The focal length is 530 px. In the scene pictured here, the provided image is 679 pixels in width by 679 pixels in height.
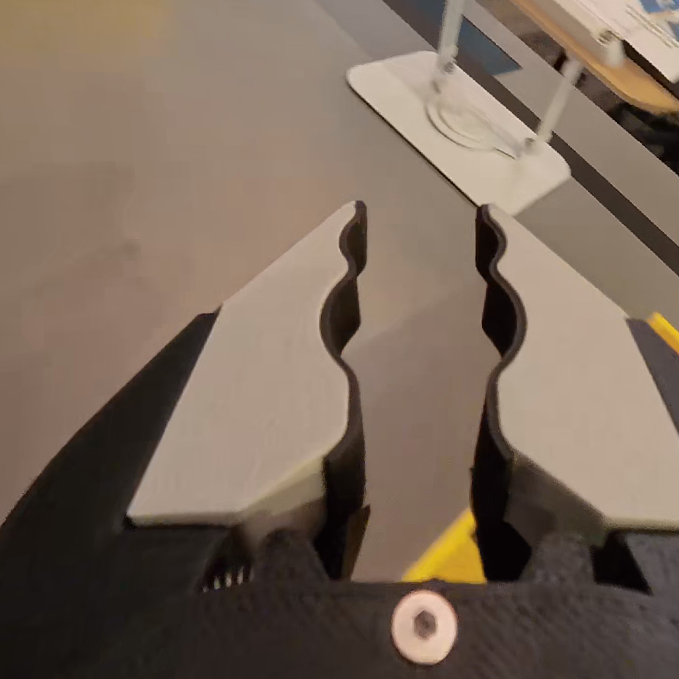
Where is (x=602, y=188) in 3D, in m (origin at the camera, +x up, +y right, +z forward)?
(0.170, 0.296, 0.544)

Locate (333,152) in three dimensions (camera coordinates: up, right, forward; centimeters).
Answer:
(16.6, -0.4, 45.3)

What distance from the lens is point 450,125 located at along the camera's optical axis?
0.51m

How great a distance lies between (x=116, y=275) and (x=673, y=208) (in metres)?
0.58

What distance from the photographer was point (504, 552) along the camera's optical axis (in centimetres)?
29.1

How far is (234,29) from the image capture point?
50.4cm

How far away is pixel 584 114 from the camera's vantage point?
24.53 inches

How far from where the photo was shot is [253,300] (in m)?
0.10

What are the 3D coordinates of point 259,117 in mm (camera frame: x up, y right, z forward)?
(193, -67, 450)

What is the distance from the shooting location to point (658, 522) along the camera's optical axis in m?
0.06

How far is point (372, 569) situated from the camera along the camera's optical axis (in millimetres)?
299

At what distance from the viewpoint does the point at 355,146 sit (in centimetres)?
46.4

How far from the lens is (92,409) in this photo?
30.5 cm
